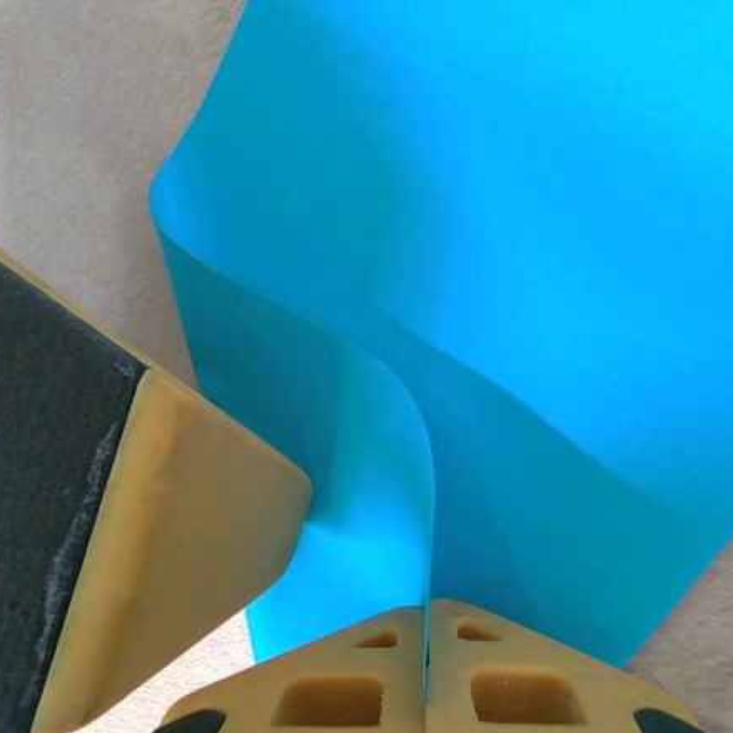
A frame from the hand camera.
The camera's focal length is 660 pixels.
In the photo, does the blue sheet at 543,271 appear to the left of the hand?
no
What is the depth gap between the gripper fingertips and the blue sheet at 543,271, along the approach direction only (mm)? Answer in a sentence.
The gripper's remaining advance to be level with the blue sheet at 543,271 is 12 millimeters.
